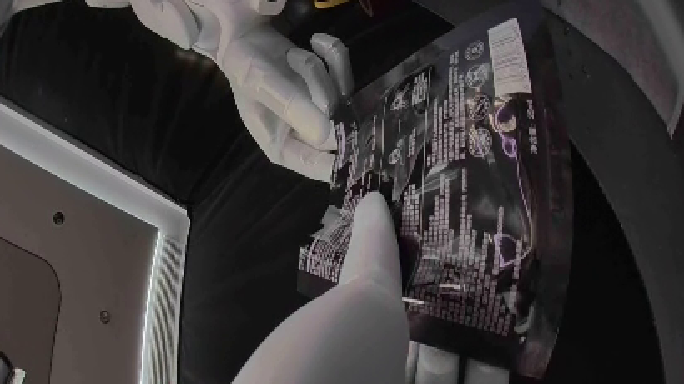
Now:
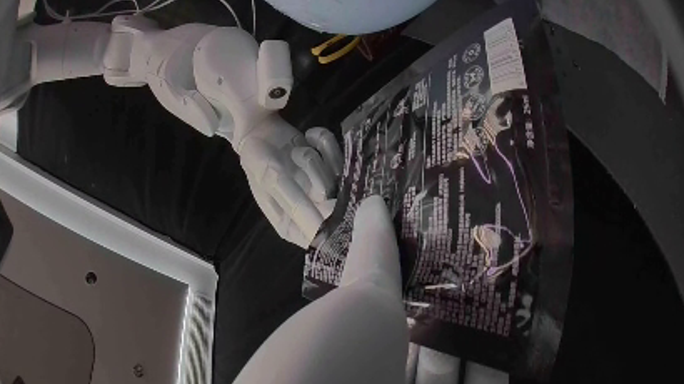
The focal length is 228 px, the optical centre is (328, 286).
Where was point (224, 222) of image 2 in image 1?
[200, 166]
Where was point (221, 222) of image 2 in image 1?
[196, 165]
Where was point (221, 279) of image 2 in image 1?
[193, 225]
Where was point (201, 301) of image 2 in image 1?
[171, 247]
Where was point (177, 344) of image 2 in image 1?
[145, 290]
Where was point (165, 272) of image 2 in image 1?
[136, 214]
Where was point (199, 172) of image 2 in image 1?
[177, 111]
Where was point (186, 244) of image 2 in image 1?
[159, 186]
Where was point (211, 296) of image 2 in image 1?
[181, 242]
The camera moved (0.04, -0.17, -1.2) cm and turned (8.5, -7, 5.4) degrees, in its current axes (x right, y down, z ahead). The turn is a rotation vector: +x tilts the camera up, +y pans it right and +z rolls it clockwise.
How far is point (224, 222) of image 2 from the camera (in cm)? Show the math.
In image 1: (200, 166)
Lens distortion: too large to triangulate
Depth ≈ 136.2 cm
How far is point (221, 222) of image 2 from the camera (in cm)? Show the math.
In image 1: (196, 165)
Lens distortion: too large to triangulate
Depth ≈ 135.6 cm
